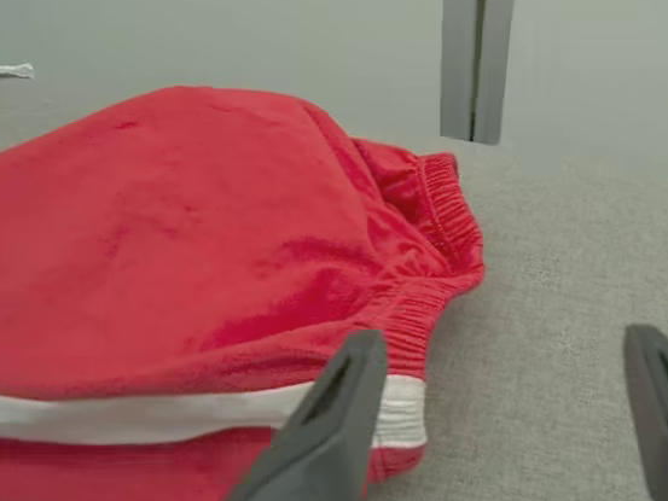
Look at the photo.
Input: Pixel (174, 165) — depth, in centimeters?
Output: 26.6 centimeters
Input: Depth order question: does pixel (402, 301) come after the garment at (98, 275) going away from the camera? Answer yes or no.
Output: no
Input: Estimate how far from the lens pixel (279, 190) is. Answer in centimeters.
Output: 24.5 centimeters
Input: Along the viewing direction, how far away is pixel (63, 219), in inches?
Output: 10.3 inches
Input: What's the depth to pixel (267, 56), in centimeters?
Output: 77.8 centimeters
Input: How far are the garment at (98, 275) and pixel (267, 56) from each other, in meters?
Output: 0.585 meters
